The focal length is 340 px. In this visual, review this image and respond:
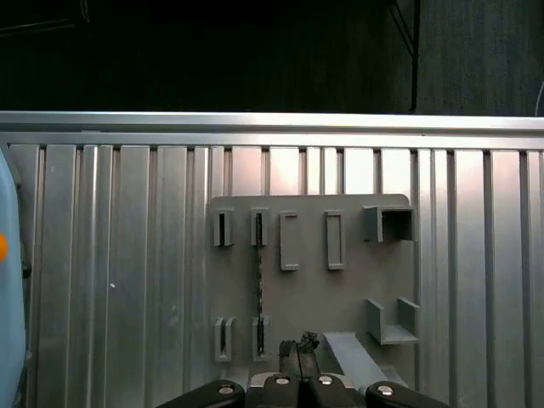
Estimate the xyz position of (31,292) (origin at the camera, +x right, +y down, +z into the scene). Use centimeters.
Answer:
(-24.8, 8.8, 34.6)

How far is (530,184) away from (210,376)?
0.40 meters

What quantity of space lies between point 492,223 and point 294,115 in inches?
9.53

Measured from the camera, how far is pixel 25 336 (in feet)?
1.04

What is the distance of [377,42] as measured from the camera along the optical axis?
1.20m

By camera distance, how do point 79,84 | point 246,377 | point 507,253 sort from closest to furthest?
1. point 246,377
2. point 507,253
3. point 79,84

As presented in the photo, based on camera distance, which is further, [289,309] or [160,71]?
[160,71]

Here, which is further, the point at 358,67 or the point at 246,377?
the point at 358,67

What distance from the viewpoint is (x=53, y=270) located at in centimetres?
34.9

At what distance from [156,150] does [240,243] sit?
13.5 centimetres

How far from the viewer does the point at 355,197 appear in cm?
35.0

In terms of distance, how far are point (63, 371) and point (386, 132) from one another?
0.42 m

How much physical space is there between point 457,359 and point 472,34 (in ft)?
4.27

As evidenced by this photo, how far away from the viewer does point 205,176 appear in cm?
35.6

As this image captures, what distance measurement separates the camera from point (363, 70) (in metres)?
1.19

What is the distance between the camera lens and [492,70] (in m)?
1.22

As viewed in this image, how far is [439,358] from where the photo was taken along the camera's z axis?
0.35 metres

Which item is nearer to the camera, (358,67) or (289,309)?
(289,309)

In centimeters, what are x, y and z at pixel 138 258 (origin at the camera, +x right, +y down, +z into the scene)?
(-13.8, 5.2, 35.1)

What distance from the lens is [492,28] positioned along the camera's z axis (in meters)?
1.23

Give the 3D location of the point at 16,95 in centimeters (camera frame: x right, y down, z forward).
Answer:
(-89.2, -39.7, 116.9)

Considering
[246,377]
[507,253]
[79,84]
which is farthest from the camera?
[79,84]

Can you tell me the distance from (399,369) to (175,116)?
0.35 m
